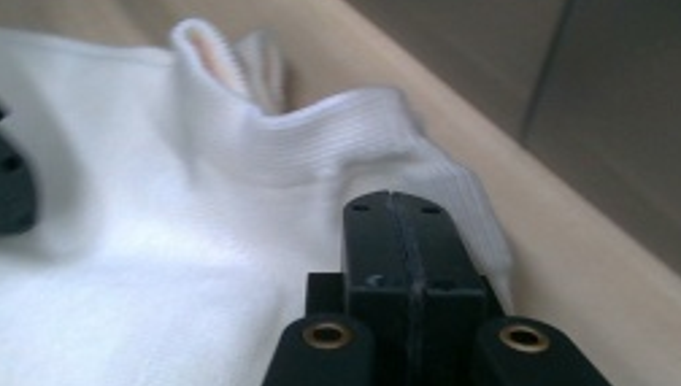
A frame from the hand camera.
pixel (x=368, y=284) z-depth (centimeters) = 7.2
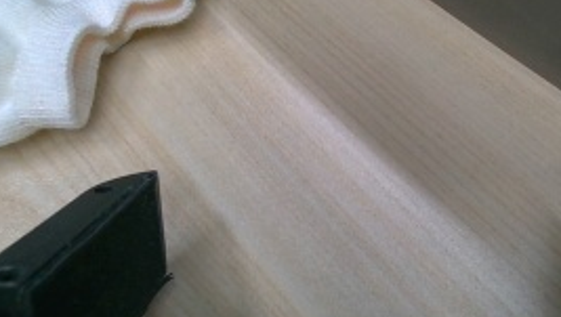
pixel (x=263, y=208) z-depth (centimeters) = 10.5
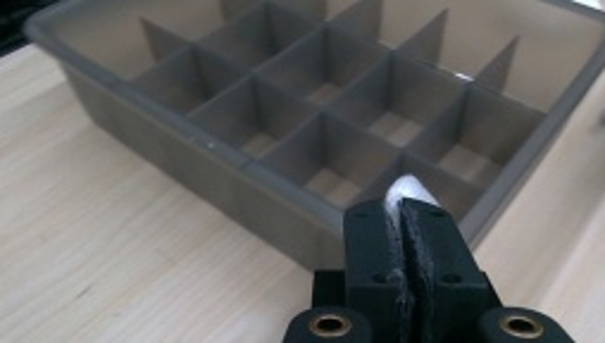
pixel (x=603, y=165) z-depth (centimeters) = 33.4
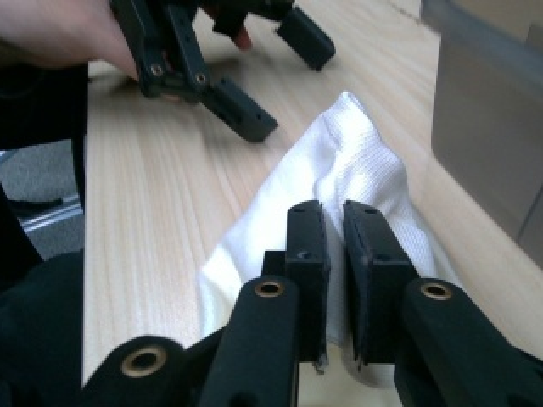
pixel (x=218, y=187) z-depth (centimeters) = 20.9
